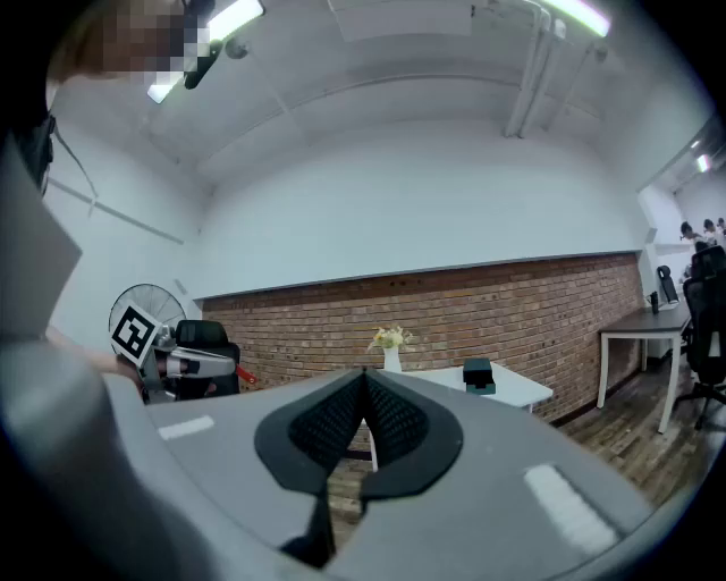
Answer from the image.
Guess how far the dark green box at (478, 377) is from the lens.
0.714 m.
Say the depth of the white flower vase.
0.807 m.
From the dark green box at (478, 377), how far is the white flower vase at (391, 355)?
0.459 m.
